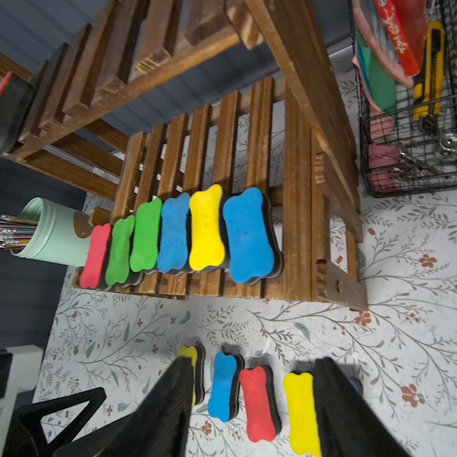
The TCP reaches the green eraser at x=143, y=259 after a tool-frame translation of 114 millimeters to the left, 57 millimeters down and 153 millimeters forward.
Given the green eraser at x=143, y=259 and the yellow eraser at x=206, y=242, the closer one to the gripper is the yellow eraser.
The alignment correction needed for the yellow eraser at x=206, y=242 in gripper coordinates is 43 millimeters to the left and 25 millimeters down.
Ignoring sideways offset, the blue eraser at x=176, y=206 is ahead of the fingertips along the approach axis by 175 millimeters.
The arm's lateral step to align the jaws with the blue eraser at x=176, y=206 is 80 millimeters to the left.
